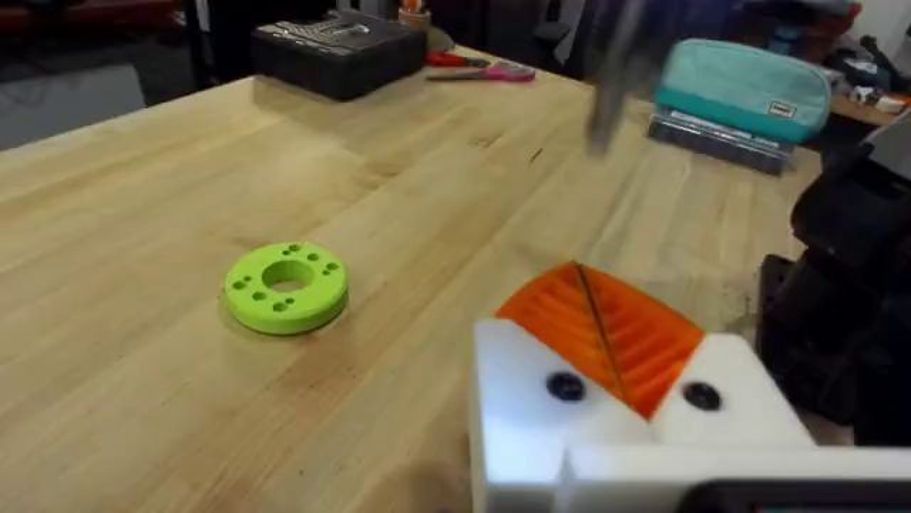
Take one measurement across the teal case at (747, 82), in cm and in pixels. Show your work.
True size ≈ 11.9 cm
Edges: (734, 127), (758, 49)
Size in the image = sqrt((758 - 734)^2 + (127 - 49)^2) = 82 px
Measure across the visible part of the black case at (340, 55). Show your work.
True size ≈ 26.2 cm
Edges: (252, 55), (424, 55)
Size in the image = 424 - 252 = 172 px
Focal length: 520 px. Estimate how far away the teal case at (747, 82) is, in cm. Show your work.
Depth = focal length * true size / size in the image = 520 * 11.9 / 82 = 75.5 cm
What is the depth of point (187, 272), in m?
0.407
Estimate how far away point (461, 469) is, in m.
0.307
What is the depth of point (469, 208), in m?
0.539
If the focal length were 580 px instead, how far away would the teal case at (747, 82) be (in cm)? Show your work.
Depth = focal length * true size / size in the image = 580 * 11.9 / 82 = 84.2 cm
